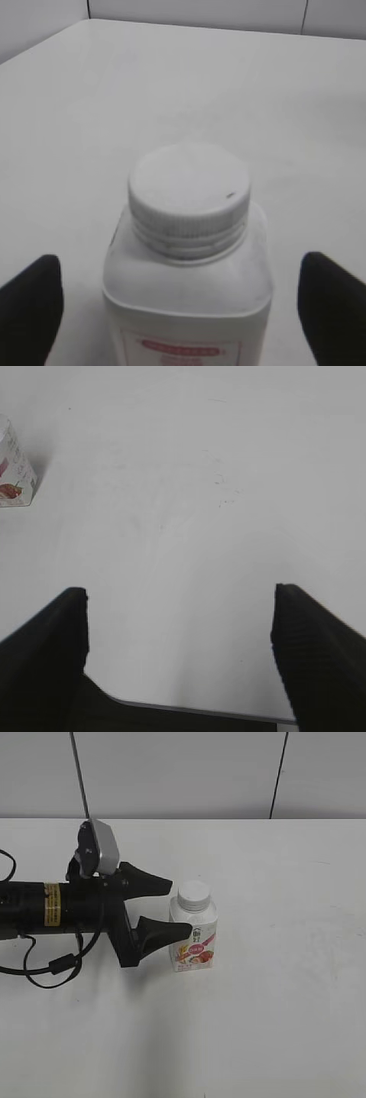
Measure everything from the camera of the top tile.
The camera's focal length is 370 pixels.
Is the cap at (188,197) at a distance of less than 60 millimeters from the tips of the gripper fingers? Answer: yep
